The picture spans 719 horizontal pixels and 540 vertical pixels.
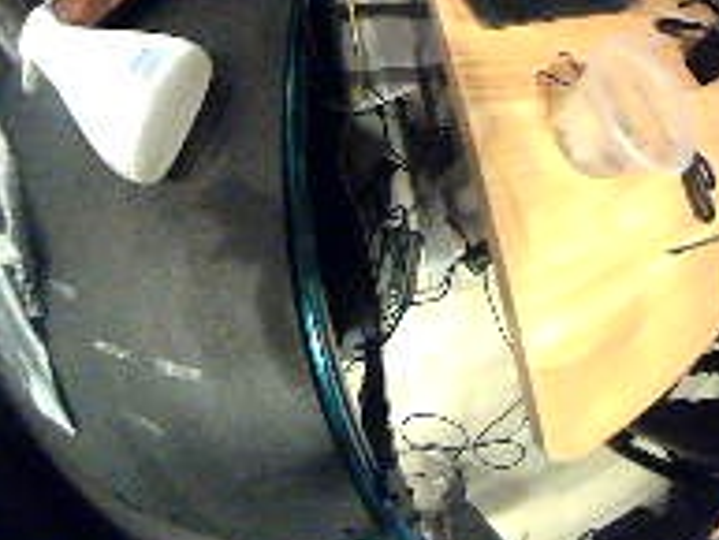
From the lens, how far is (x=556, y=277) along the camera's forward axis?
18.9 centimetres

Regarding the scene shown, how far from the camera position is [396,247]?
923mm

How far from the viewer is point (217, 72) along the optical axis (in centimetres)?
18.3

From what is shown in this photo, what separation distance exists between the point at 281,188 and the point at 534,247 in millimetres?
186

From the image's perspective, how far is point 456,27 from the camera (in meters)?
0.17

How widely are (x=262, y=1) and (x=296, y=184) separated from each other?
0.17 m

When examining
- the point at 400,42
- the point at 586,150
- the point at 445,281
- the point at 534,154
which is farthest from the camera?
the point at 445,281

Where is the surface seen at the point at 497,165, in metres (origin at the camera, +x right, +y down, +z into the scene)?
(0.103, -0.073, 0.184)

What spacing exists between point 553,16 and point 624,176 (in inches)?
7.69

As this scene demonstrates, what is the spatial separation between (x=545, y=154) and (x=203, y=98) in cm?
27.9

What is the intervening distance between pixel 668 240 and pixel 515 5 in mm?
304

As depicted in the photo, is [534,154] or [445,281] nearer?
[534,154]

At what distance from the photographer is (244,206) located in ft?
0.62

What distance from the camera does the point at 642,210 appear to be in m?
0.18

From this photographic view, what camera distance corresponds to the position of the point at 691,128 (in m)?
0.10

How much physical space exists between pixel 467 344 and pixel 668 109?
0.98m

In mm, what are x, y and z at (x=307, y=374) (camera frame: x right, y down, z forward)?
(-35, 69, 195)

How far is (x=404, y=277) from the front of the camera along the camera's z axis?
92.6 cm

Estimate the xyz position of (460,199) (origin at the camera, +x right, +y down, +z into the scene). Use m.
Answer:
(0.351, -0.236, 0.936)

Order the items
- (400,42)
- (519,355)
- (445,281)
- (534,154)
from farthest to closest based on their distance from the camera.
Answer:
(445,281)
(400,42)
(519,355)
(534,154)

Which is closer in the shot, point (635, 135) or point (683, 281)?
point (635, 135)

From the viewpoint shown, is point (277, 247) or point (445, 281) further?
point (445, 281)

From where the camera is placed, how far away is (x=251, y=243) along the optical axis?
19.0cm
